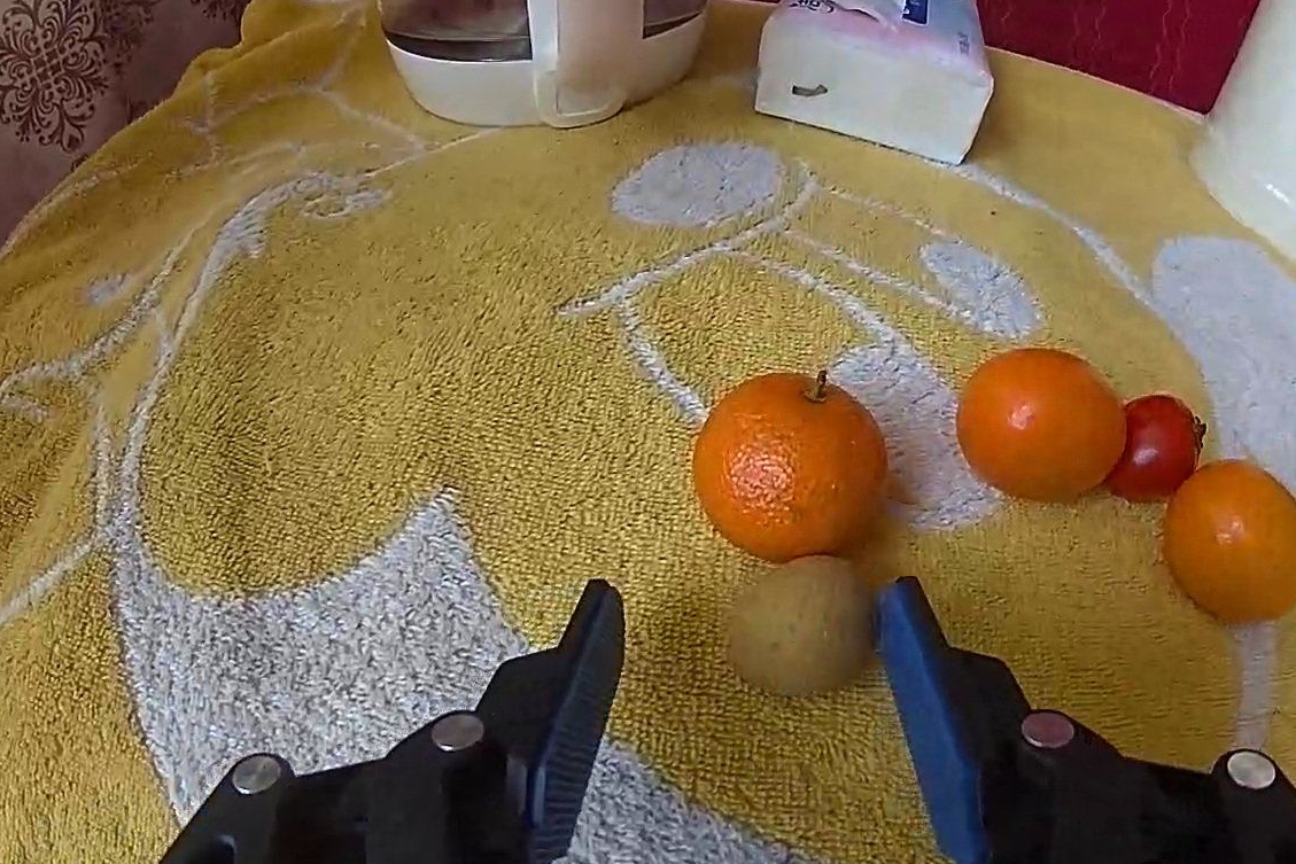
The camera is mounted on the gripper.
Suppose the small tomato near 1158,445 was accidentally set down in the brownish kiwi's spot. To return it, should it go right or left in this view? right
Camera's view: is rightward or leftward the way to push the small tomato near 1158,445 so it ends up touching the tissue pack? leftward
If the brownish kiwi were perfectly sharp in this shot, would any blur on the tissue pack come from it being in front of the focus or behind the focus? behind the focus
If someone claimed the tissue pack is larger than the brownish kiwi, would they be in error? no
Drag the tissue pack horizontally toward the nearest side edge of the frame. Which of its sides is at the front, left or right? right
If the tissue pack and the brownish kiwi were each packed in a box cut exactly to size, which box would the brownish kiwi go into, the bigger box or the smaller box? the smaller box
